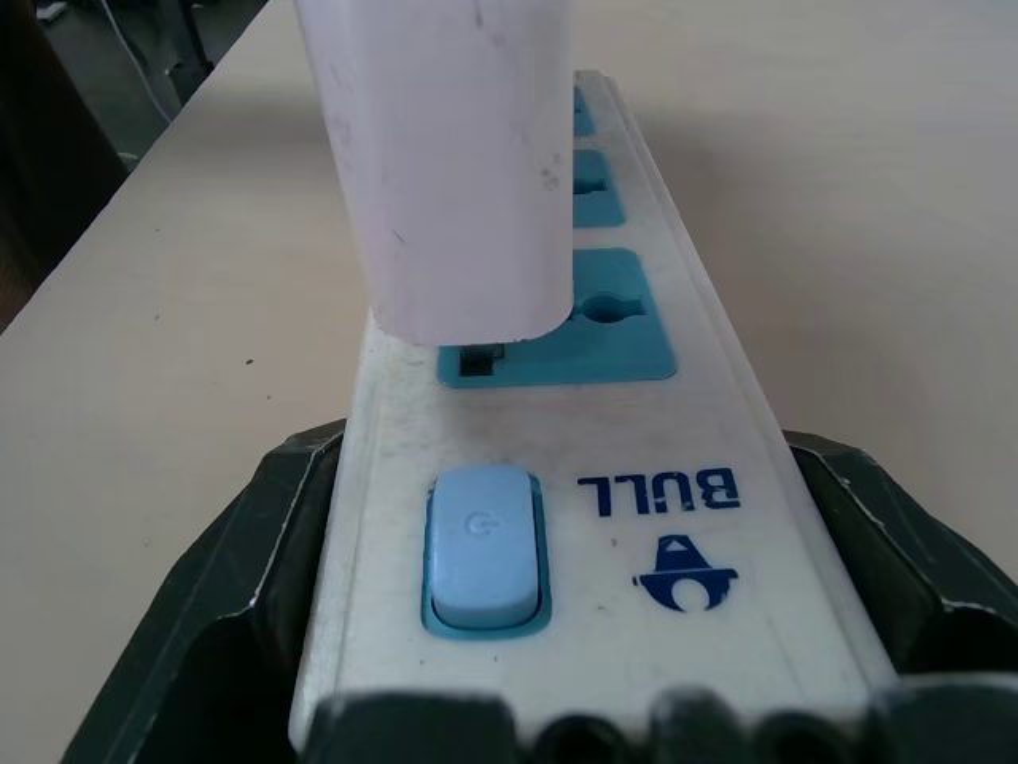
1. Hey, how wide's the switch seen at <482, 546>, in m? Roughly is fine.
approximately 0.01 metres
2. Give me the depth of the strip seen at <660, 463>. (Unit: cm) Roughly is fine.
approximately 7 centimetres
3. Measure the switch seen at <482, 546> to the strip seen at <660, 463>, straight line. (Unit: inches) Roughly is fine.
approximately 1 inch
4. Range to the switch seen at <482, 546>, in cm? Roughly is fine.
approximately 6 centimetres
